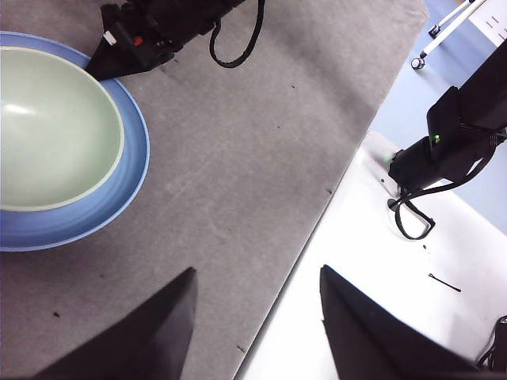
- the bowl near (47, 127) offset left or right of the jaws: 0.196 metres to the left
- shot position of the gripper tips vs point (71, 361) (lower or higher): higher
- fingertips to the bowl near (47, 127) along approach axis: 0.227 metres
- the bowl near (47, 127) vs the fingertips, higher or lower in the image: higher
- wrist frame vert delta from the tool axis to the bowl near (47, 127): 0.009 metres up
